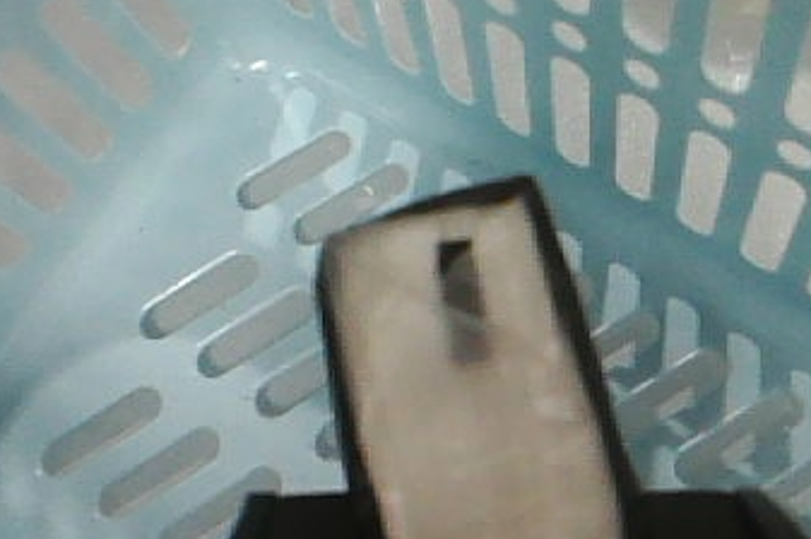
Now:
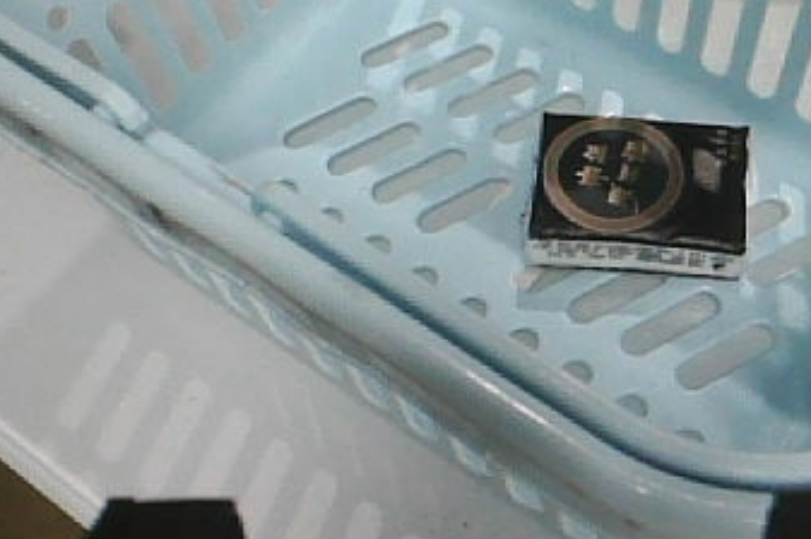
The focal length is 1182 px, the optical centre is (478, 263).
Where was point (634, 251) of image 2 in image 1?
hidden
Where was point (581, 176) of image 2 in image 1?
hidden
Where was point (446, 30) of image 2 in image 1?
[347, 143]
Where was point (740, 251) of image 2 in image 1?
hidden
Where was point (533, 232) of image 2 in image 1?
hidden
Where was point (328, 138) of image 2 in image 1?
[198, 318]
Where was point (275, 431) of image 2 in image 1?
out of view
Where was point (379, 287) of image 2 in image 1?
out of view
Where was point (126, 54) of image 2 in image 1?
out of view
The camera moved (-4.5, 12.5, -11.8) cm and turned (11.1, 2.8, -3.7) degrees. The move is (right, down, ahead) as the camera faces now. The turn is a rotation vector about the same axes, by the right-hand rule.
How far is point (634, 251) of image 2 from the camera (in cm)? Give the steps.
Match in image 1: hidden, so can't triangulate
Depth ≈ 40.1 cm
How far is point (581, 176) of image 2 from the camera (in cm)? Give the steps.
Match in image 1: hidden, so can't triangulate
Depth ≈ 40.7 cm
